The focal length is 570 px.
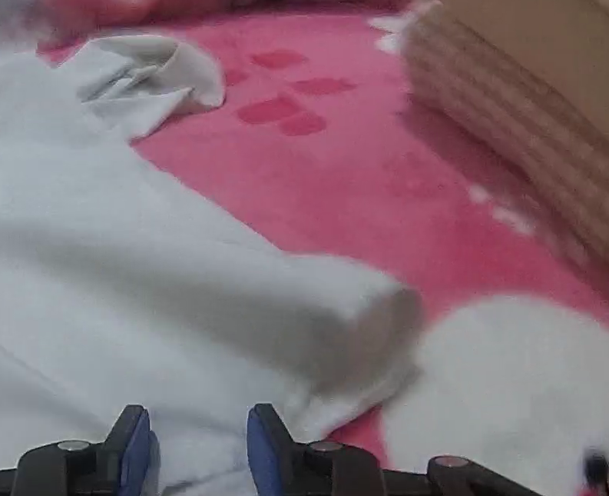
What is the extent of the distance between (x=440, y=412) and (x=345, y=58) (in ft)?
1.05

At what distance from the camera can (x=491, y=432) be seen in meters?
0.14

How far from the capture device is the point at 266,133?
290 millimetres

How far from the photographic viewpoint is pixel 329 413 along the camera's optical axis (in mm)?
139

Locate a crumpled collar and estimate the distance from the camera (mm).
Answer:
[156, 78], 344 mm

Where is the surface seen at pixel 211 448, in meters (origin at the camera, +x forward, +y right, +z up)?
(0.123, -0.020, -0.045)

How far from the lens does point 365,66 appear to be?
39.2 centimetres

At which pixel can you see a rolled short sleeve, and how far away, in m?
(371, 316), 0.147 m

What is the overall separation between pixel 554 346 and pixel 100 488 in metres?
0.14

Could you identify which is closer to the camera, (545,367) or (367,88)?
(545,367)

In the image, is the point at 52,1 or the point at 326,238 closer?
the point at 326,238

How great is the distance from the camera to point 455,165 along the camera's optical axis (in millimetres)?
265

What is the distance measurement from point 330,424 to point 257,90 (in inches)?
10.05

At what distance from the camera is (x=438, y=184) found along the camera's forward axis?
249mm

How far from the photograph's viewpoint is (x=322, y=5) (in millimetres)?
591

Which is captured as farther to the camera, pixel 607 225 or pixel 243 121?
pixel 243 121

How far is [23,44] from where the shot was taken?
516mm

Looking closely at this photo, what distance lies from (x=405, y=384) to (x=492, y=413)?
0.087 ft

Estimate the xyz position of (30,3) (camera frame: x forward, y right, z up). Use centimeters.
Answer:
(50.6, -26.7, 25.7)
